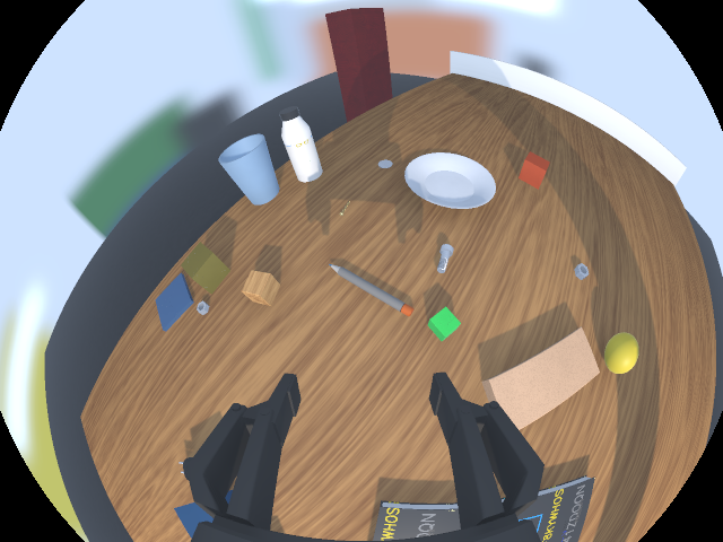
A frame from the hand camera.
Prompt: The block at 443,323: less than 10 centimetres from camera? Reply YES or NO.
Response: NO.

Prompt: For this image, determine the depth of the pen at 374,290.
Response: Roughly 25.8 centimetres.

Prompt: Is the bolt at 445,253 more distant from the camera than 50 centimetres? Reply YES or NO.
Response: NO.

Prompt: how far is the pen at 374,290 from the block at 443,323 in real life
Response: Roughly 8.1 centimetres.

Prompt: distance camera the spot at 397,288
Response: Roughly 26.7 centimetres.

Prompt: Tell me the distance from the camera to the ball at 617,352.
Response: Roughly 14.5 centimetres.

Prompt: What distance is the nut at 202,307 from the camera at?
Response: Roughly 28.8 centimetres.

Prompt: Based on this photo, what's the distance between the spot at 512,286 and the ball at 617,352?
Response: Roughly 16.1 centimetres.

